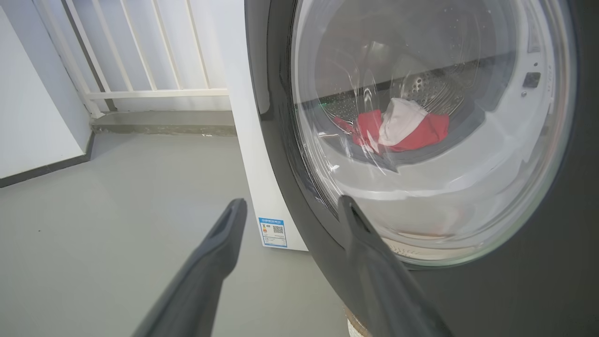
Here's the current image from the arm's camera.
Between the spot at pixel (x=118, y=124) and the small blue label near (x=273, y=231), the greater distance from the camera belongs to the spot at pixel (x=118, y=124).
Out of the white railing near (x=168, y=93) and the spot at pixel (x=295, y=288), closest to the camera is the spot at pixel (x=295, y=288).
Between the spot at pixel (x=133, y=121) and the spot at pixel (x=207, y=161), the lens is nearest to the spot at pixel (x=207, y=161).
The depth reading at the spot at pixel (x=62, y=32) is 109.6 cm.
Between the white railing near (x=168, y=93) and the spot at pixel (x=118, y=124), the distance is 38.8 cm.
